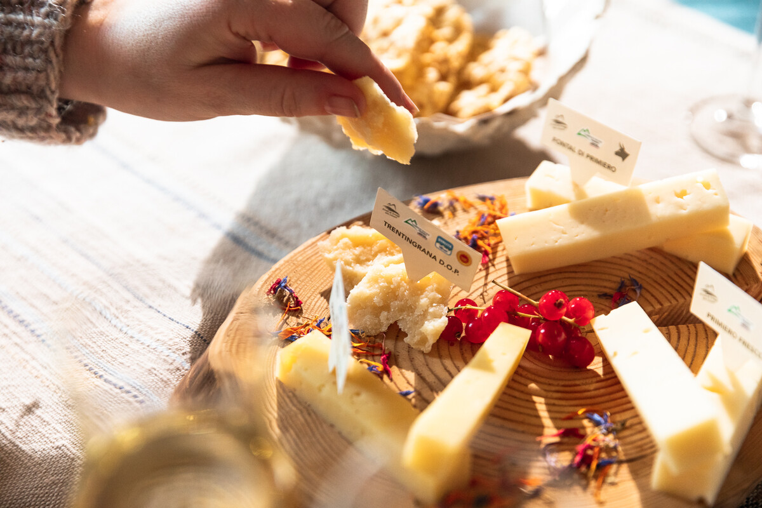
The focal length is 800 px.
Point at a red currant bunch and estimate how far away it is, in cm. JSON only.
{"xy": [531, 316], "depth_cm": 30.9}
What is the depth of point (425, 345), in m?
0.312
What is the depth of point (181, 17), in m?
0.298
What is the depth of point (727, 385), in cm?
27.2
